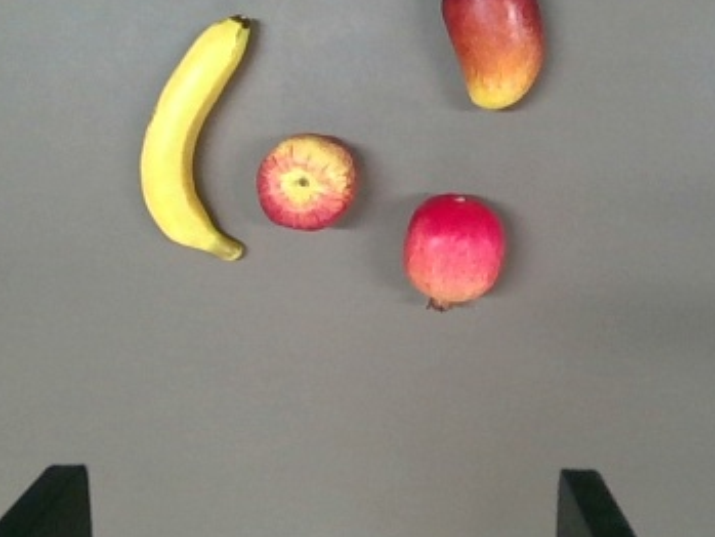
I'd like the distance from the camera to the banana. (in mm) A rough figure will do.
about 602 mm

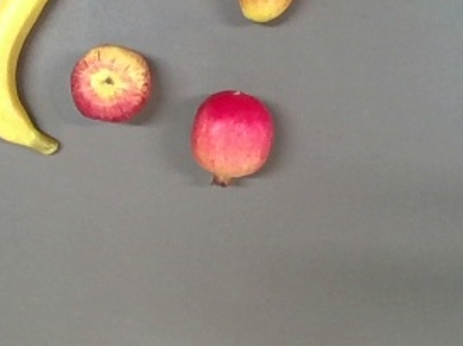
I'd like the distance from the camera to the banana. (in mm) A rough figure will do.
about 608 mm

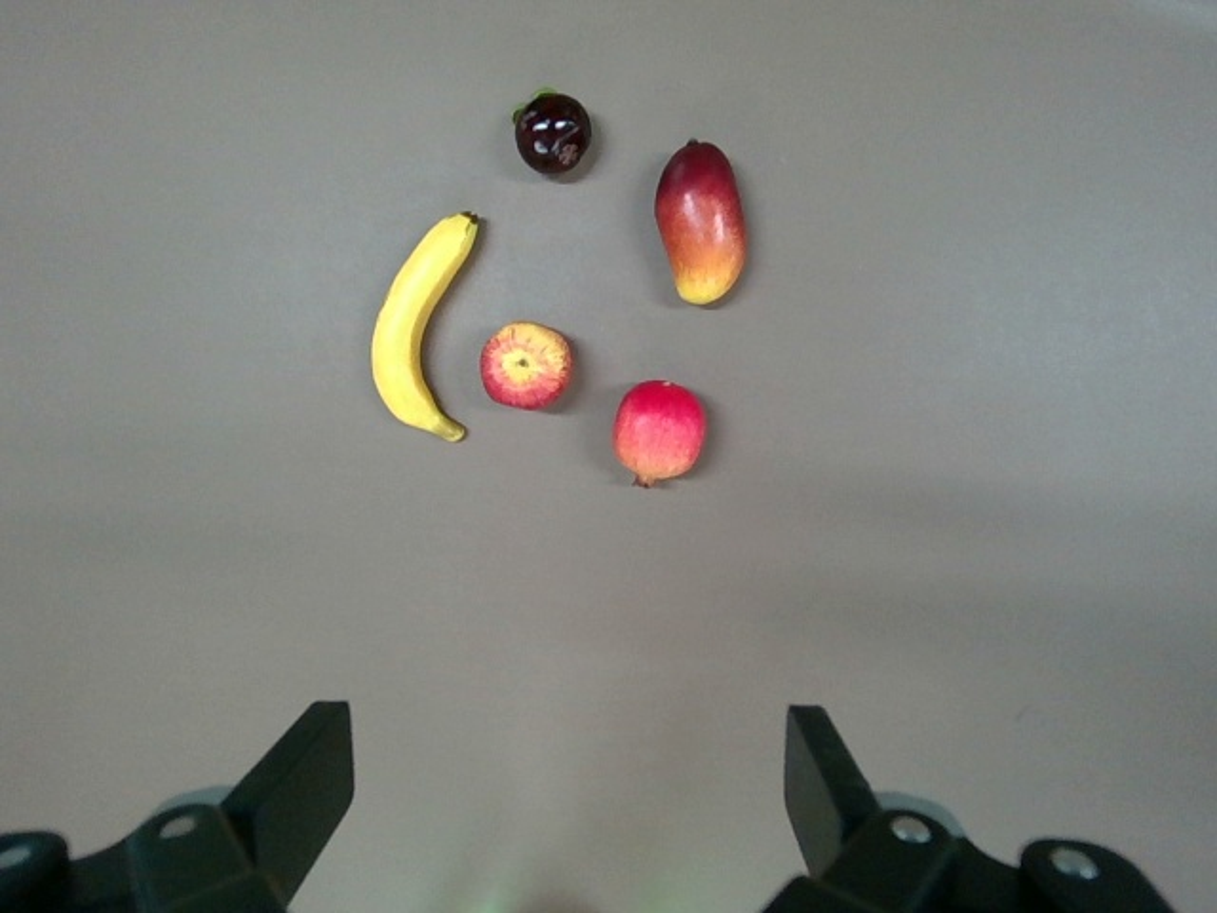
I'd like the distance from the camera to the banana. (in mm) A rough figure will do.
about 605 mm

